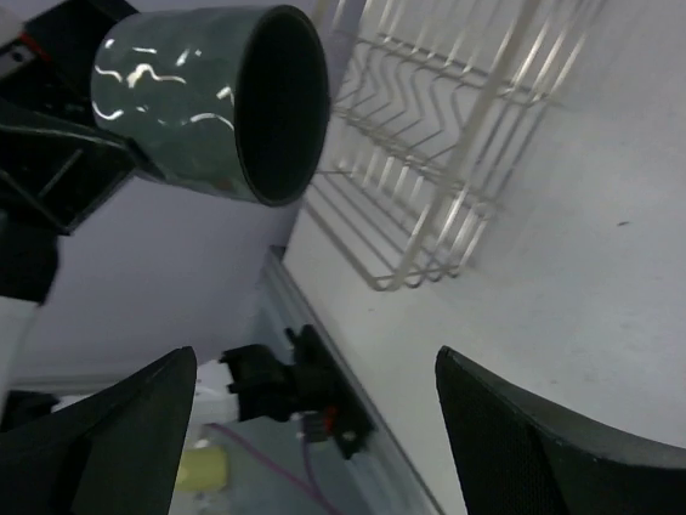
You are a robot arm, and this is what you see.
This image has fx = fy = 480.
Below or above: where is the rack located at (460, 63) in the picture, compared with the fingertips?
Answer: Above.
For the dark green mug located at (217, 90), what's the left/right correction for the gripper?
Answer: 3.8 cm to the left.
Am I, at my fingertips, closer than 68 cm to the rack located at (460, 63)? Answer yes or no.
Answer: Yes.
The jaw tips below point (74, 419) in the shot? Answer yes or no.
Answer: No.
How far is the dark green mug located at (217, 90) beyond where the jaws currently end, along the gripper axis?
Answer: About 9.2 cm.
